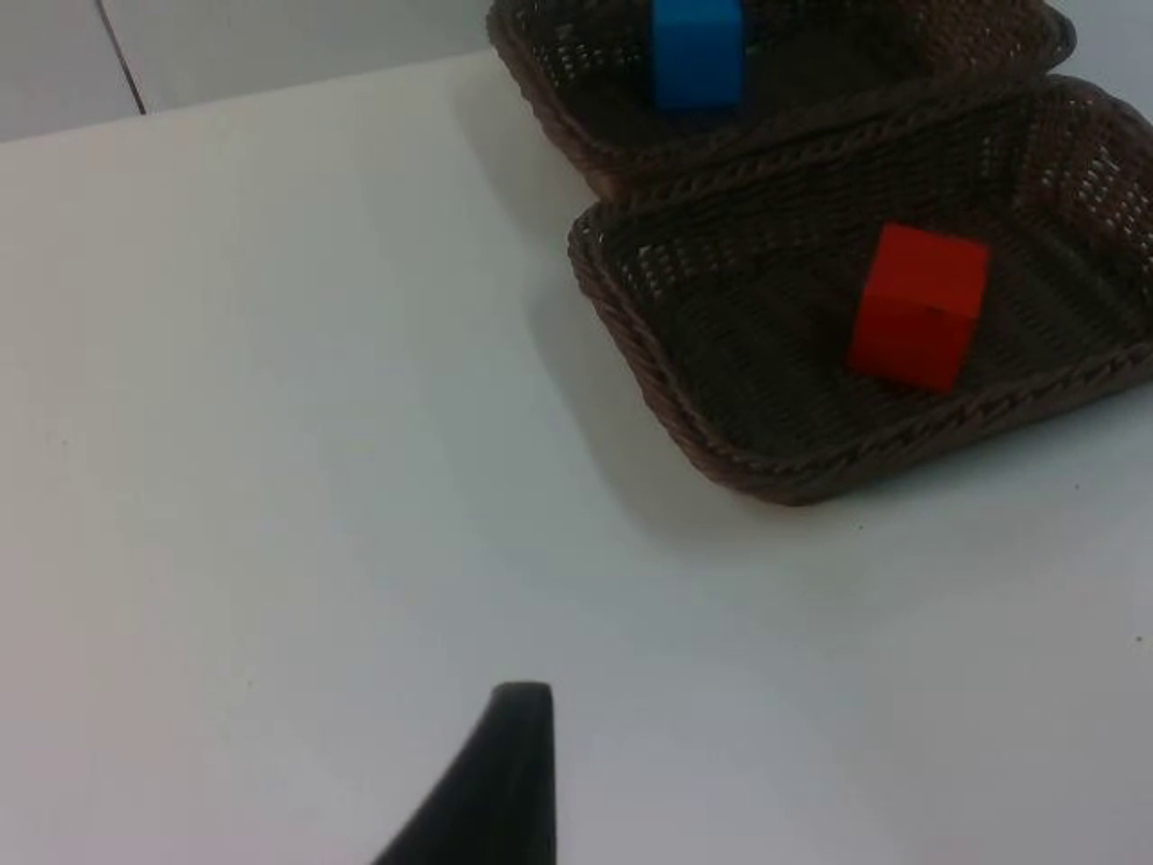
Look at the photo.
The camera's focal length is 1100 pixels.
How far away does the red cube sit from the point where this was shot, in centimetres? -> 48.0
Okay, and how long is the red cube, in centimetres? -> 6.8
the red cube how wide
Report lengths in centimetres. -> 4.8
